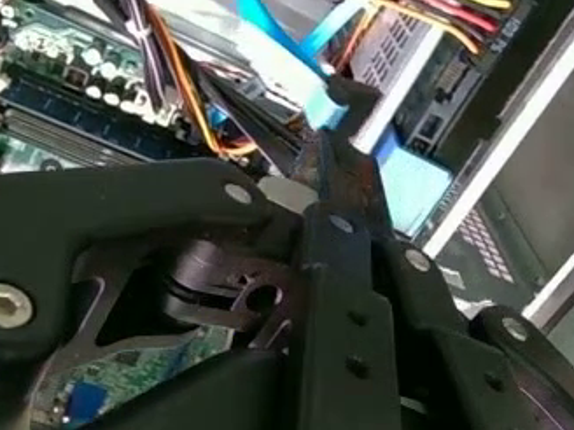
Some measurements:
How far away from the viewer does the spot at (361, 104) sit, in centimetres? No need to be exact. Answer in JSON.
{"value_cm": 16}
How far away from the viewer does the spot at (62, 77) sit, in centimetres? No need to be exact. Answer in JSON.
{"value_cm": 34}
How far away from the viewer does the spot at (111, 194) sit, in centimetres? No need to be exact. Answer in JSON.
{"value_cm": 10}
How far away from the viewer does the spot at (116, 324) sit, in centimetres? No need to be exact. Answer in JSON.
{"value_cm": 10}
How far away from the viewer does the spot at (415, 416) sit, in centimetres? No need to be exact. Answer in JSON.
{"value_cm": 9}
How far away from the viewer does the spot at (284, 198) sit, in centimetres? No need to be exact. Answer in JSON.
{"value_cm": 13}
